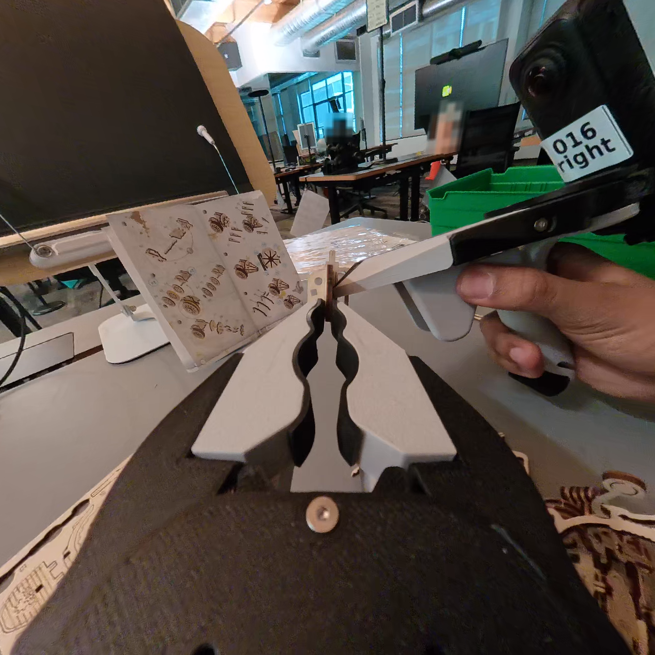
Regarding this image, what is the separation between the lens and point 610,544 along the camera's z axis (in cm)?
10.3

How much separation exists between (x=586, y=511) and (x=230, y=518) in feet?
0.52

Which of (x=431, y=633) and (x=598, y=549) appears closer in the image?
(x=431, y=633)

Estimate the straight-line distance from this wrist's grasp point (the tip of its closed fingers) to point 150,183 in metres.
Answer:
0.28

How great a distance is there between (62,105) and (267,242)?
0.738 feet

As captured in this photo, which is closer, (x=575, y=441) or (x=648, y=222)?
(x=648, y=222)

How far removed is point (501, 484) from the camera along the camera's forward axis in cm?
5.9

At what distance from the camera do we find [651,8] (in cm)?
392.0

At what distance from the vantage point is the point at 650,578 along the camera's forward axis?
0.405 feet

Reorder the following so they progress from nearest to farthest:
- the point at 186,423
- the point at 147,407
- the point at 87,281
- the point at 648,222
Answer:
the point at 186,423 < the point at 648,222 < the point at 147,407 < the point at 87,281

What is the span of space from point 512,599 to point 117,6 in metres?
0.53

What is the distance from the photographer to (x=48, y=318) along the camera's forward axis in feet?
8.01

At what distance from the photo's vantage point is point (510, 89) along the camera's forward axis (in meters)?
4.78

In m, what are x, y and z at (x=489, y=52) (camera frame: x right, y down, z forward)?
(2.497, -4.253, 4.248)

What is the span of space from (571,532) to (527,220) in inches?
4.89

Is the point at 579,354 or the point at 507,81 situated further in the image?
the point at 507,81

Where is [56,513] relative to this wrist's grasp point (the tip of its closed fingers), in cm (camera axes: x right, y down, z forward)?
(-18.7, 14.2, 3.6)

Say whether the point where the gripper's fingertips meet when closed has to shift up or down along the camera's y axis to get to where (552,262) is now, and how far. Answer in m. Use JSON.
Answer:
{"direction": "up", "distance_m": 0.023}

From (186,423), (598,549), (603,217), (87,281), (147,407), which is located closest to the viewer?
(186,423)

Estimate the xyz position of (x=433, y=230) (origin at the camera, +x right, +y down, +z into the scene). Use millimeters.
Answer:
(174, -159, 452)

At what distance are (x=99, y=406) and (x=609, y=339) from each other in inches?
15.61

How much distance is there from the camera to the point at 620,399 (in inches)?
7.75

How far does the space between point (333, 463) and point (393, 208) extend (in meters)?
4.21

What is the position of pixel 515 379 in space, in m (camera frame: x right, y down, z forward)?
(0.155, 0.043, 0.226)

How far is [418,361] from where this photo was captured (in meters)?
0.09

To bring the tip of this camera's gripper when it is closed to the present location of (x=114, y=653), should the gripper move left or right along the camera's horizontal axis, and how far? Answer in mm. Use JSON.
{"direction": "left", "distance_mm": 28}

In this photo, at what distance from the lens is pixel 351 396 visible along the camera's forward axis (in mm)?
79
